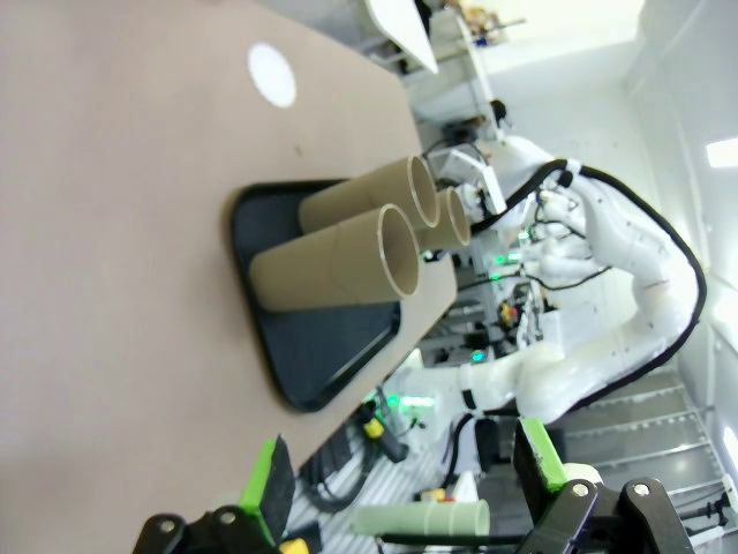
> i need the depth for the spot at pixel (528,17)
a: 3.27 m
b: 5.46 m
a
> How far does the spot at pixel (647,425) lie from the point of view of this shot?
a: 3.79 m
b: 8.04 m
a
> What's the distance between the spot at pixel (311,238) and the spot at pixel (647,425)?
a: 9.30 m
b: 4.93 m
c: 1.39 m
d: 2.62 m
b
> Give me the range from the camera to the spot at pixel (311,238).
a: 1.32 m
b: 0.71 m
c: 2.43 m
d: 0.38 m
d
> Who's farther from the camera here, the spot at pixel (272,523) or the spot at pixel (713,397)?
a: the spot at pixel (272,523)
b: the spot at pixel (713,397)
b
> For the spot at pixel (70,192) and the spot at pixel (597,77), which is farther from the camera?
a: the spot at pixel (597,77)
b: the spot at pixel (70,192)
a
